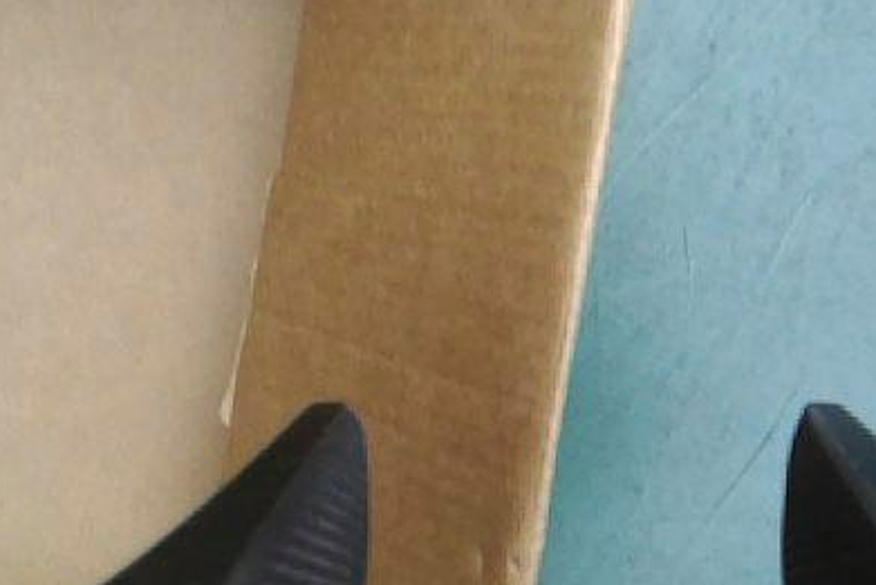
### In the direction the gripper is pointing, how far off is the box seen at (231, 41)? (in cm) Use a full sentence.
The fingertips would come level with the box seen at (231, 41) after a forward move of 17.1 cm.

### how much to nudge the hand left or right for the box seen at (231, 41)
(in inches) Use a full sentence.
Relative to the jaws, the side-to-side position of the box seen at (231, 41) is 3.3 in left.

